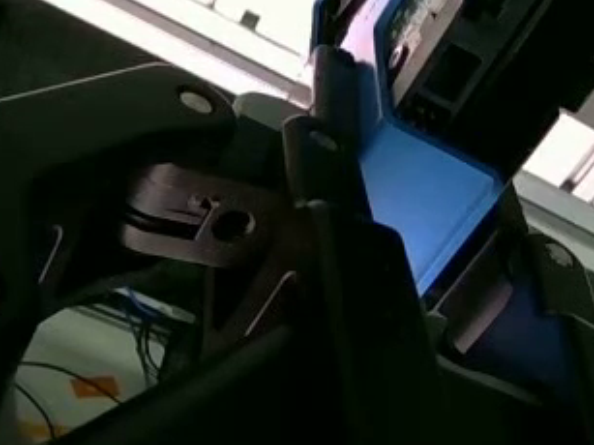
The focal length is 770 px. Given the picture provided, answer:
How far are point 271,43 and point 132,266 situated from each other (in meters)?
0.298

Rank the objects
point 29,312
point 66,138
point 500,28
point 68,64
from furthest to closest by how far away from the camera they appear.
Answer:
point 68,64 > point 500,28 > point 66,138 > point 29,312

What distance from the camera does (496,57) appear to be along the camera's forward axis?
4.62 inches

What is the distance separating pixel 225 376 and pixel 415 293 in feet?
0.085

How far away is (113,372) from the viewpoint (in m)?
1.484

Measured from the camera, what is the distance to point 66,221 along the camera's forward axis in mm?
94

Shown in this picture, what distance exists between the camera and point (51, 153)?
0.295 ft

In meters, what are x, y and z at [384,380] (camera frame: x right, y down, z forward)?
(0.009, 0.016, 0.077)

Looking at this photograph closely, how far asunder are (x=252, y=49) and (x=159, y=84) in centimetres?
29.5

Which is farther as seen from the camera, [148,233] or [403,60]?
[403,60]

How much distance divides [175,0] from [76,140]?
0.310m

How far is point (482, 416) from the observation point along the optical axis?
8.5 cm

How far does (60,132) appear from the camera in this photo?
93 mm

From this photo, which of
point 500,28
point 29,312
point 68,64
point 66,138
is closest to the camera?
point 29,312

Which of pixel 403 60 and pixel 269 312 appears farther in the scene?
pixel 403 60

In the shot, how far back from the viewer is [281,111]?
12.8cm

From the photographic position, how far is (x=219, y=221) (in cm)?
11.3

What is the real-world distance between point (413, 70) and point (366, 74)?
20 millimetres

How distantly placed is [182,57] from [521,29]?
1.002ft

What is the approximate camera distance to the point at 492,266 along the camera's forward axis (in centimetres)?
13.0

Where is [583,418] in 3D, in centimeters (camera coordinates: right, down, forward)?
(3.3, 2.2, 8.6)

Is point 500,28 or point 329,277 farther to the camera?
point 500,28

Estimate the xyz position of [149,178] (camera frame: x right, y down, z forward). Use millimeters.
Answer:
(-20, -6, 104)
